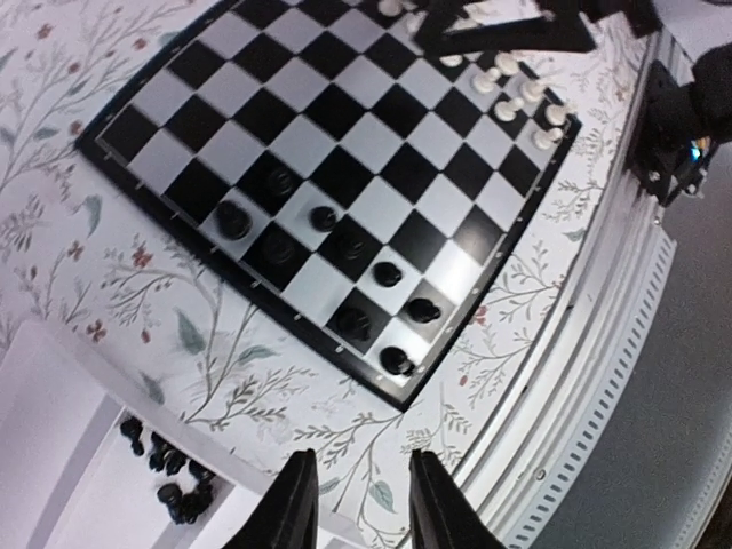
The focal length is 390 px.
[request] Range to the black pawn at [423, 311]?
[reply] 0.24 m.
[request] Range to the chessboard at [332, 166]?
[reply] 0.23 m.
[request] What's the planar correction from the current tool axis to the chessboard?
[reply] 0.02 m to the left and 0.04 m up.
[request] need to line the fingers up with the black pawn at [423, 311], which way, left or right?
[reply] Right.
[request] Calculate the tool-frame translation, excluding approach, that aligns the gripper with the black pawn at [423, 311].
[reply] 0.04 m to the right and 0.04 m down.
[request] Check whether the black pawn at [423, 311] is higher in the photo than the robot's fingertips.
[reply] Yes.
